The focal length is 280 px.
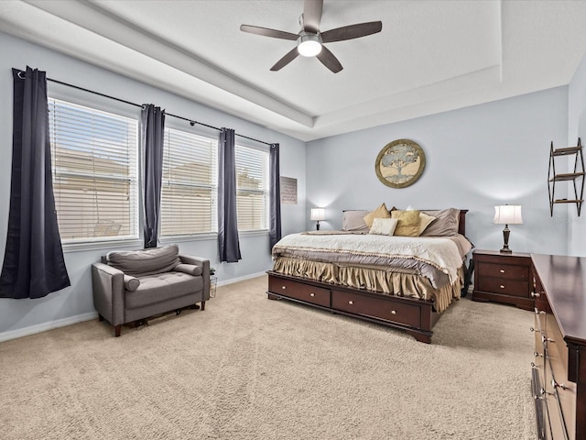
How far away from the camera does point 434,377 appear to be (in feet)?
6.41

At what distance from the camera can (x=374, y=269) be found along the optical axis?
9.45 ft

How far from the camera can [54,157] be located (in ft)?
9.35

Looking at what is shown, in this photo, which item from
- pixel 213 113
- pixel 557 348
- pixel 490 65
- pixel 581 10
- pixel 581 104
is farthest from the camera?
pixel 213 113

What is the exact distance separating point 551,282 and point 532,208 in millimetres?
3400

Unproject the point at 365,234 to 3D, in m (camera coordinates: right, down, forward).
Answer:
(1.11, 0.22, 4.29)

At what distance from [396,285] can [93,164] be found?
3469 millimetres

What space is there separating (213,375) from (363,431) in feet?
3.49

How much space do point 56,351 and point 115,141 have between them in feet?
7.30

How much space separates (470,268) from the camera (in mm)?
4004

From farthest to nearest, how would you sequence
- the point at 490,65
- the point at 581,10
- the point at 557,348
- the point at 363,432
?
the point at 490,65
the point at 581,10
the point at 363,432
the point at 557,348

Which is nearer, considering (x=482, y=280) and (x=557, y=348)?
(x=557, y=348)

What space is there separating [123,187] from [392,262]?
10.4 feet

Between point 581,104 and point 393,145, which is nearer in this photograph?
point 581,104

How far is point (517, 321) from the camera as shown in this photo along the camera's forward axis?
294 cm

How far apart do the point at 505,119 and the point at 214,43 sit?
3957 mm

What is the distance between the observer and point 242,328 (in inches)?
110

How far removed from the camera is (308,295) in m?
3.36

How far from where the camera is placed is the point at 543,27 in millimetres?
2416

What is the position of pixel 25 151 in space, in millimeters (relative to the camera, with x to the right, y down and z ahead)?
(-2447, -623, 2568)

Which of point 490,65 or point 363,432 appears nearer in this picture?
point 363,432

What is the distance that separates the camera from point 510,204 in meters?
3.91

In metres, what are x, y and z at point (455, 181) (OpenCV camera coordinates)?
(2.51, -0.59, 4.34)
